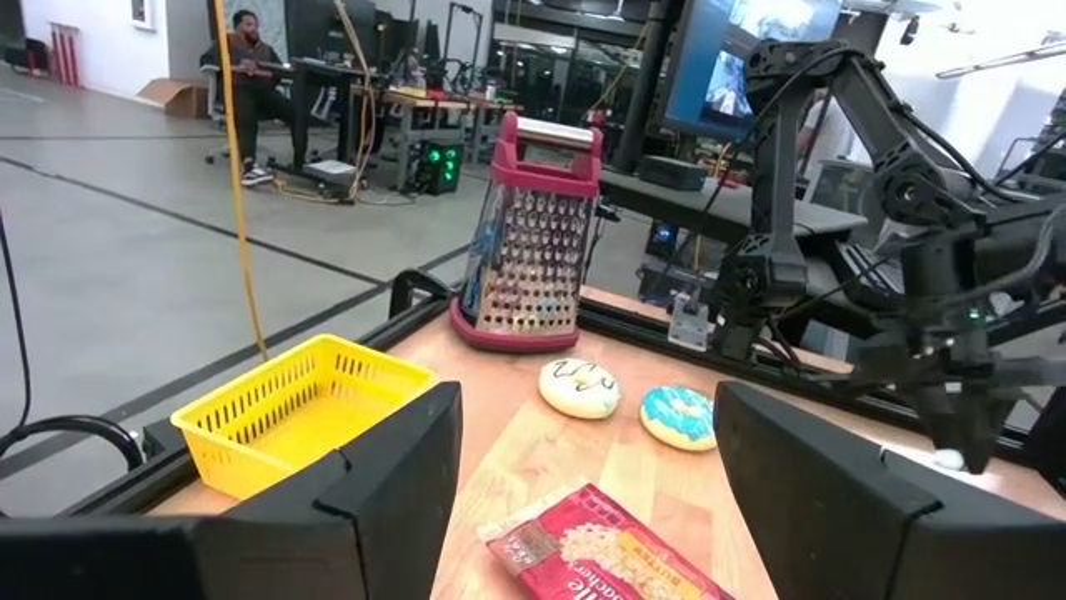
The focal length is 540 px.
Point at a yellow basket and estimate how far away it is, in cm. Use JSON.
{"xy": [297, 407], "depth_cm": 43.4}
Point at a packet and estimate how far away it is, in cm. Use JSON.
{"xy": [575, 547], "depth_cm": 35.3}
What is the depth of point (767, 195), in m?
0.655
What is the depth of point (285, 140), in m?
4.600
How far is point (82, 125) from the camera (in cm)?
431.0
